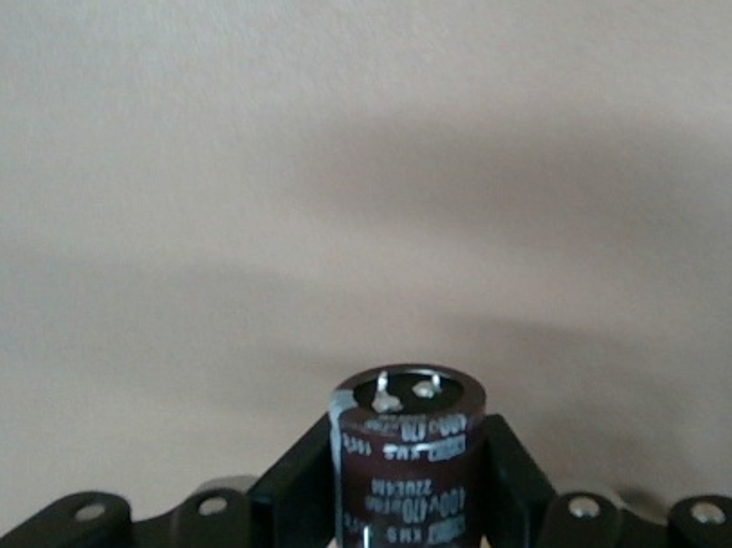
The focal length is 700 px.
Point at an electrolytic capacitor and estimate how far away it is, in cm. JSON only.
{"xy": [408, 489], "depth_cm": 12.2}
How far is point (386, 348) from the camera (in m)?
0.220
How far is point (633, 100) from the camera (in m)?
0.208
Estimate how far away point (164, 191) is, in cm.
21.3
